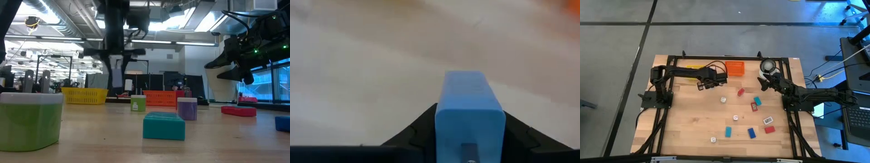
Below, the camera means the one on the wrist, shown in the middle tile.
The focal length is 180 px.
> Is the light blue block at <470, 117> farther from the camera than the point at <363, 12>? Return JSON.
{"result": false}
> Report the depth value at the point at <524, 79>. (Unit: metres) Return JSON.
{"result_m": 0.194}
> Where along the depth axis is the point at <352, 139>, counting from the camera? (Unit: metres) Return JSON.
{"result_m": 0.194}
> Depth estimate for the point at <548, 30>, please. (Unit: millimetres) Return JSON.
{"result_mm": 189}
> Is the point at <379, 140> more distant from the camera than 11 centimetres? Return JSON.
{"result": true}
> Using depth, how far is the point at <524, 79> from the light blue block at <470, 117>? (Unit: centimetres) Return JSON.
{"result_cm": 15.4}
